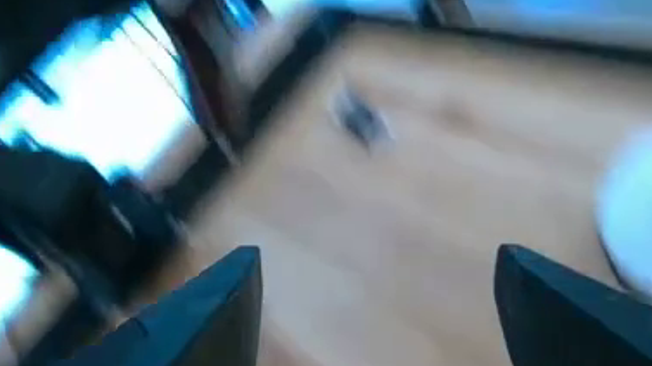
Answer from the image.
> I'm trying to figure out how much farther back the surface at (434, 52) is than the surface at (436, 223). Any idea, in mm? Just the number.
125
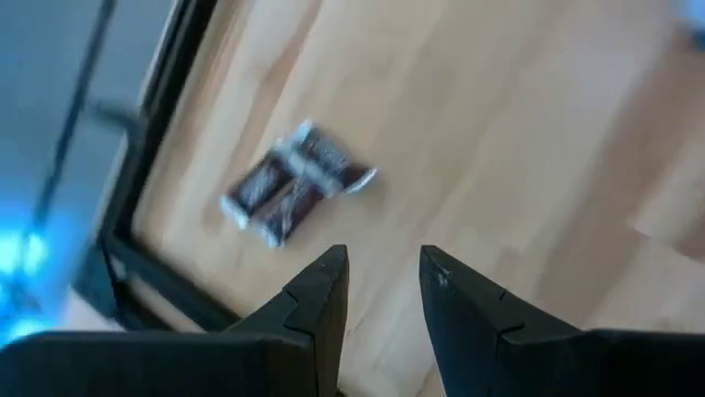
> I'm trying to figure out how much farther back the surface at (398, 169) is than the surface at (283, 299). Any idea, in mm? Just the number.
203
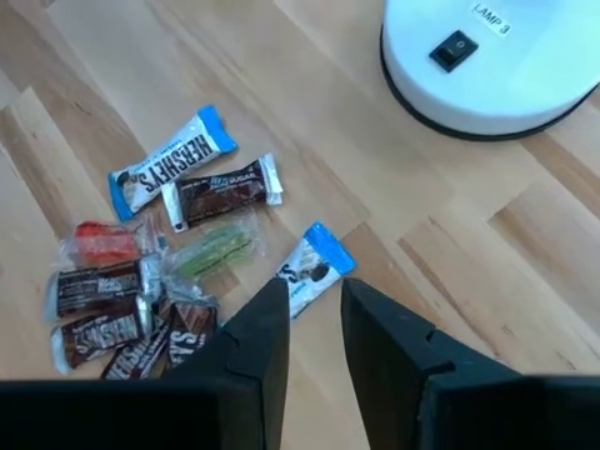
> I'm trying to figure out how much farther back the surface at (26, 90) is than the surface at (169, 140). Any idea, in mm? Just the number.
40
